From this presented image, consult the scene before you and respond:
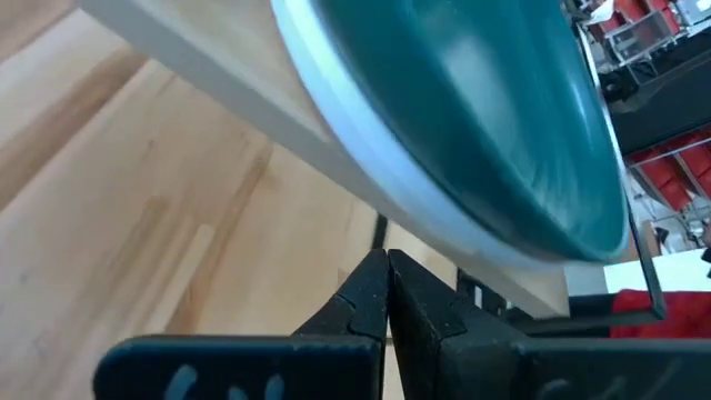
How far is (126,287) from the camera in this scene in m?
0.184

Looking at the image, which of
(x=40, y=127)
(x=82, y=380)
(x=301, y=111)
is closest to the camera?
(x=301, y=111)

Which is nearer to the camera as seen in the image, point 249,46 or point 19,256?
point 249,46

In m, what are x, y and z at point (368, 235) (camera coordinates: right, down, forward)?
(0.009, 0.028, 0.311)

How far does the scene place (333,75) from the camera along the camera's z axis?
0.294 ft

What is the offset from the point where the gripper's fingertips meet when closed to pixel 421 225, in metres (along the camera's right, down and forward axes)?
(0.010, -0.012, 0.001)

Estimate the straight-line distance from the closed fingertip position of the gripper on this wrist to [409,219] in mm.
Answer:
15

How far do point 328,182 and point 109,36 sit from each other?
0.576 ft

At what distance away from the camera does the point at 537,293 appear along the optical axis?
144 mm

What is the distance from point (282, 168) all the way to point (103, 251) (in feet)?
0.419

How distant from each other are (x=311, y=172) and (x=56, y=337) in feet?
0.607

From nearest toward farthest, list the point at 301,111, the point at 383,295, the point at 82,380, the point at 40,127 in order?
the point at 383,295
the point at 301,111
the point at 82,380
the point at 40,127

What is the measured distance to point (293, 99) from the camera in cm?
9.7

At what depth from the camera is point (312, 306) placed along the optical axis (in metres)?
0.252

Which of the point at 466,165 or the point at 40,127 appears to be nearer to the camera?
the point at 466,165

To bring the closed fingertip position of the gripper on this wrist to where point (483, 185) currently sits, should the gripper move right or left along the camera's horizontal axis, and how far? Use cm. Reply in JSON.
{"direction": "right", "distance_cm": 2.3}

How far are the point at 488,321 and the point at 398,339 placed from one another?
0.029m

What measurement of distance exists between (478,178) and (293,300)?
18.2cm

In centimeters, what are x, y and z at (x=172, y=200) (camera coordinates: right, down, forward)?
(-11.0, -0.1, 21.4)

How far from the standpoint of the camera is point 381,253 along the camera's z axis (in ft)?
0.328

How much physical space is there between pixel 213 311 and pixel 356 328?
0.175 m

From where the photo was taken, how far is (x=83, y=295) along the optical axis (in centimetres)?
17.2

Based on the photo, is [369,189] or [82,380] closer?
[369,189]

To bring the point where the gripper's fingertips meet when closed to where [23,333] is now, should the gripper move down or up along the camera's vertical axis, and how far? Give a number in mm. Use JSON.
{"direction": "down", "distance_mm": 38}

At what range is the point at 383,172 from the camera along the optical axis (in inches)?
3.94

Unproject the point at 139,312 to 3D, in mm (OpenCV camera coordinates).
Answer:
(-113, 57, 184)

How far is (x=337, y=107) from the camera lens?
0.094m
